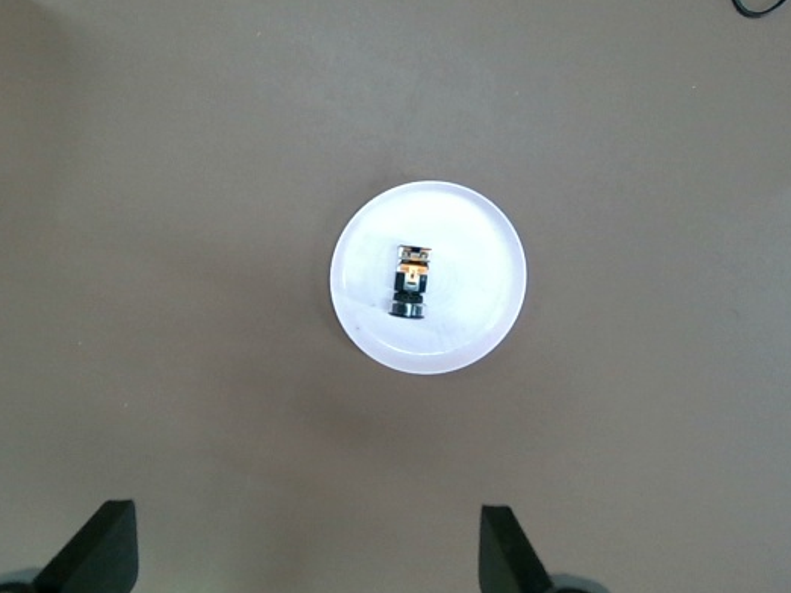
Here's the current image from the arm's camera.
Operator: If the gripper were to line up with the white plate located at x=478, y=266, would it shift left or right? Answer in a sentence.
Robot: The white plate located at x=478, y=266 is positioned to the gripper's right.
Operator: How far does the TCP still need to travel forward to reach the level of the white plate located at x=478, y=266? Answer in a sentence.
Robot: The approach depth from the fingertips to the white plate located at x=478, y=266 is about 412mm.
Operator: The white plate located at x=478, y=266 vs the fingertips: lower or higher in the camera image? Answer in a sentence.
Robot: In the camera image, the white plate located at x=478, y=266 appears higher than the fingertips.
